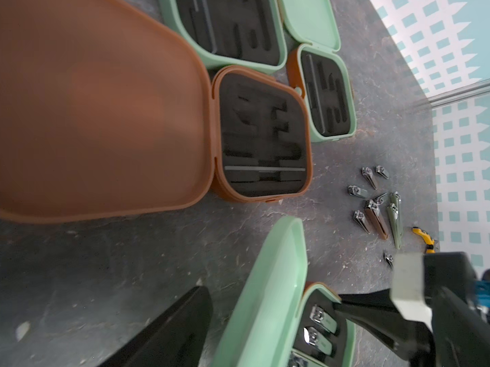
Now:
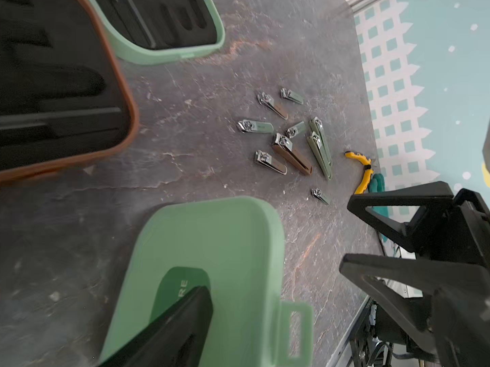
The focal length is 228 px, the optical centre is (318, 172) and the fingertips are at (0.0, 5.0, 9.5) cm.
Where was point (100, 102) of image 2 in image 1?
[298, 164]
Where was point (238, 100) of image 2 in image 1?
[350, 170]
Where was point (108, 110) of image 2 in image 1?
[300, 169]
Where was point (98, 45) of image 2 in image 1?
[305, 132]
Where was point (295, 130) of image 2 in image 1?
[382, 199]
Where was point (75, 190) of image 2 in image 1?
[273, 212]
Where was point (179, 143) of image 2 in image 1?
[318, 194]
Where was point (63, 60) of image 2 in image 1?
[290, 139]
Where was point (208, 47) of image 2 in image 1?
[346, 135]
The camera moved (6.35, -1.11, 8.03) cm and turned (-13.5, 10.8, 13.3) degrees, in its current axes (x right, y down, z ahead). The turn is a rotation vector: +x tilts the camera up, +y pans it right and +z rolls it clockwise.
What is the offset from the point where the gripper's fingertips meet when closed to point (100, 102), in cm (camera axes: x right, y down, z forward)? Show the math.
Match in image 1: (298, 164)
Lens distortion: small
With the camera's turn undone = (298, 164) rotated by (13.5, -10.8, -13.3) degrees = (244, 118)
Disparity in x = 244 - 100 = 144 px
Pixels from centre = 244 - 318 = -74 px
Depth = (focal length * move right - pixels from centre * move ahead) / disparity = (228 * 6.35 - (-74) * 8.03) / 144 = (1447.8 - (-594.22)) / 144 = 2042.02 / 144 = 14.2 cm
Right of the camera ~ -13.7 cm
Down from the camera ~ -4.1 cm
Offset = (right, down, depth) - fingertips = (-13.7, -4.1, 14.2) - (0.0, 5.0, 9.5) = (-13.7, -9.1, 4.7) cm
Between the fingers? no
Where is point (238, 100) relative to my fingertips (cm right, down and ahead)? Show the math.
Match in image 1: (350, 170)
Lens distortion: small
With the camera's turn undone = (350, 170) rotated by (13.5, -10.8, -13.3) degrees = (300, 113)
Disparity in x = 300 - 238 = 62 px
Pixels from centre = 300 - 318 = -18 px
Depth = (focal length * move right - pixels from centre * move ahead) / disparity = (228 * 6.35 - (-18) * 8.03) / 62 = (1447.8 - (-144.54)) / 62 = 1592.34 / 62 = 25.7 cm
Right of the camera ~ -9.1 cm
Down from the camera ~ -7.7 cm
Offset = (right, down, depth) - fingertips = (-9.1, -7.7, 25.7) - (0.0, 5.0, 9.5) = (-9.1, -12.7, 16.2) cm
Between the fingers? no
